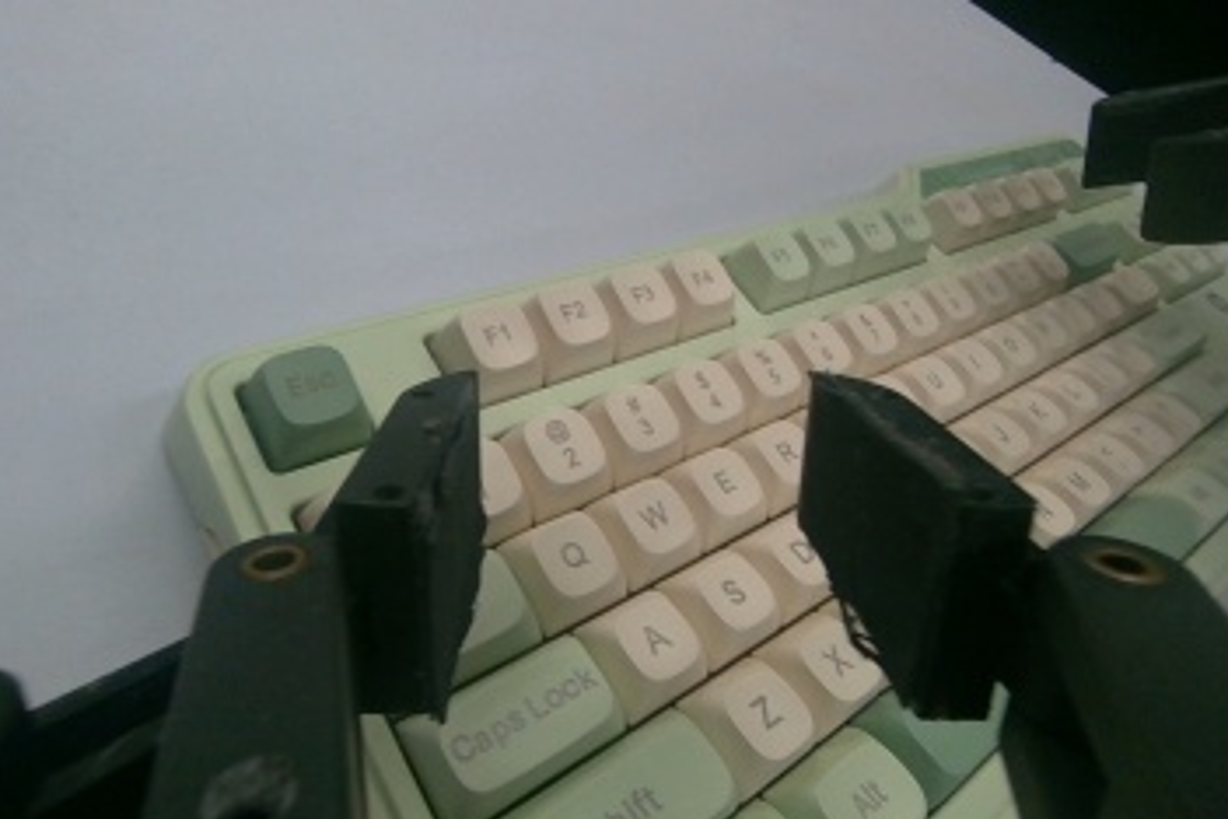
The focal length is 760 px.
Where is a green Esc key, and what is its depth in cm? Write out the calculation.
Pixel: (302, 400)
Edge pixels: (282, 354), (324, 458)
Size in the image = sqrt((324 - 282)^2 + (458 - 354)^2) = 112 px
Real size ≈ 1.9 cm
Distance from the camera = focal length * real size / size in the image = 760 * 1.9 / 112 = 12.9 cm
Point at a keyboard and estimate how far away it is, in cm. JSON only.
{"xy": [673, 708], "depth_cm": 12.3}
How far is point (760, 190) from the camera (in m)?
0.290
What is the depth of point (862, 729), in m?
0.130
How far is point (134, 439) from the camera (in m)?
0.158
